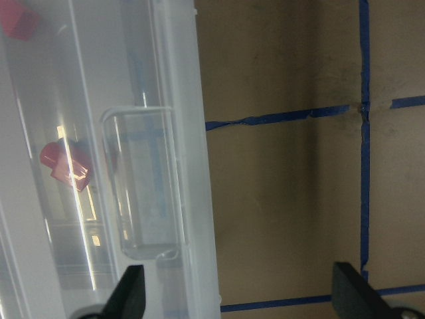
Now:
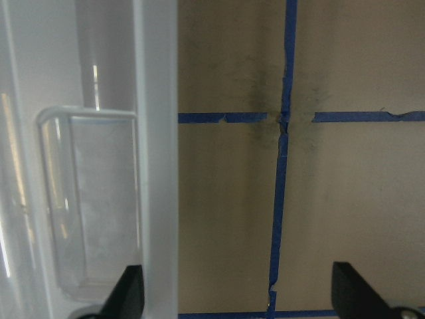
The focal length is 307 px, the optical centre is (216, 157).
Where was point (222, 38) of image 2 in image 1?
[306, 45]
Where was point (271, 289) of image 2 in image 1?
[363, 269]
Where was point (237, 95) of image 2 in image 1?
[321, 92]
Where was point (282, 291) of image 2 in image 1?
[374, 270]
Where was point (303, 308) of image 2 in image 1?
[395, 285]
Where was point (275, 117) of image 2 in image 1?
[357, 108]
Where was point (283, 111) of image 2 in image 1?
[363, 102]
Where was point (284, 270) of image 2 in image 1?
[374, 250]
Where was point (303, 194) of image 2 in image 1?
[387, 175]
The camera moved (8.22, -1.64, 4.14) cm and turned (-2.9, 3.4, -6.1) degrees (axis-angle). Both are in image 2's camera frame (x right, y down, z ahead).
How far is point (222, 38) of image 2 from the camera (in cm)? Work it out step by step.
Same point in image 1: (306, 45)
Lens distortion: small
With the camera's turn undone = (306, 45) rotated by (2.9, -3.4, 6.1) degrees = (300, 38)
Parallax in x = 300 - 222 = 78 px
Pixels from centre = 300 - 216 = 84 px
Depth = (focal length × move right - pixels from centre × move ahead) / parallax = (307 × 8.22 - 84 × 4.14) / 78 = (2523.54 - 347.76) / 78 = 2175.78 / 78 = 27.9 cm
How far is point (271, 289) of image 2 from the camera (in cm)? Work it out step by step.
Same point in image 1: (363, 269)
Lens distortion: small
With the camera's turn undone = (363, 269) rotated by (2.9, -3.4, 6.1) degrees = (328, 263)
Parallax in x = 328 - 271 = 57 px
Pixels from centre = 328 - 216 = 112 px
Depth = (focal length × move right - pixels from centre × move ahead) / parallax = (307 × 8.22 - 112 × 4.14) / 57 = (2523.54 - 463.68) / 57 = 2059.86 / 57 = 36.1 cm
